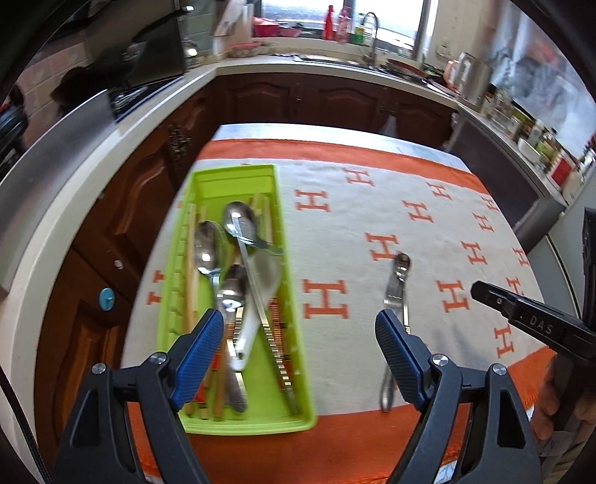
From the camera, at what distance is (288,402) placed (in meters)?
0.171

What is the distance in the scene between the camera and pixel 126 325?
324 mm

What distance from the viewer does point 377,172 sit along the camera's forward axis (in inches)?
15.15

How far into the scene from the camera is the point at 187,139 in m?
0.556

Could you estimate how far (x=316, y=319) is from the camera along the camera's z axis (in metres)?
0.224

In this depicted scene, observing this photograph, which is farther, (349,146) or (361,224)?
(349,146)

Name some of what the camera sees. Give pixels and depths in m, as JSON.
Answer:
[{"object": "green tray", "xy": [238, 421], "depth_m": 0.154}]

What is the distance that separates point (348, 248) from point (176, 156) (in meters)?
0.510

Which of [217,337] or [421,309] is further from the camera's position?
[421,309]

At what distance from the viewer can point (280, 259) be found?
0.225m

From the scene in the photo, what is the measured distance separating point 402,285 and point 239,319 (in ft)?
0.612

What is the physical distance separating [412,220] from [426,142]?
90.4cm

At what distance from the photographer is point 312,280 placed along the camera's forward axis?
0.250m

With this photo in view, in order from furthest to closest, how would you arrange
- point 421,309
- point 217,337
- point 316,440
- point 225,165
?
point 225,165 > point 421,309 > point 316,440 > point 217,337

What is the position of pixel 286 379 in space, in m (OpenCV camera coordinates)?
(-0.009, 0.112, 0.180)

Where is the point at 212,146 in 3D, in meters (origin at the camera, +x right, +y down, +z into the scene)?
(-0.168, -0.212, 0.402)

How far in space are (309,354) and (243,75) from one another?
93.8 cm

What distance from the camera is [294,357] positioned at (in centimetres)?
17.2
